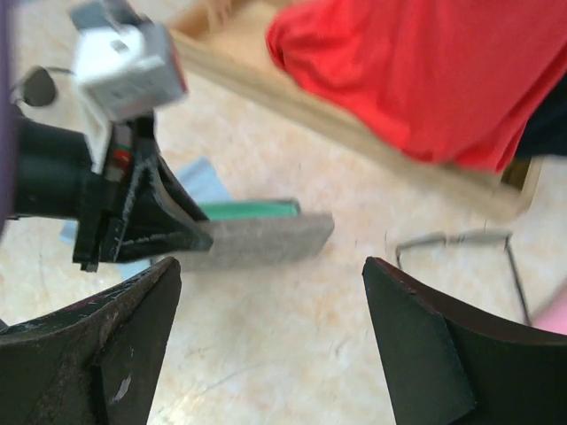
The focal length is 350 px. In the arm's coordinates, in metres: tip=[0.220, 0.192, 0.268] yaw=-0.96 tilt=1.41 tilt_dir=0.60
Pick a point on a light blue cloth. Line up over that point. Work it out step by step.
Light blue cloth: at (198, 177)
Where the gripper would land: (258, 355)
Gap right in the picture: about -0.090 m
Gap up in the picture: about 0.219 m
Picture right, in the arm's axes = (cos(yaw), sin(yaw)) = (cos(-0.96), sin(-0.96)) = (0.574, -0.819)
Picture up, in the arm's axes = (-sin(yaw), cos(yaw)) = (0.819, 0.574)
Move = gap right * picture right + gap up * picture up = -0.090 * (0.574, -0.819) + 0.219 * (0.819, 0.574) = (0.128, 0.199) m
New position = tip + move = (0.220, 0.192) + (0.128, 0.199) = (0.348, 0.391) m
Distance to move = sqrt(0.128^2 + 0.199^2) = 0.237 m
Lined up to begin with (within 0.02 m)? 0.237 >= 0.02, so no
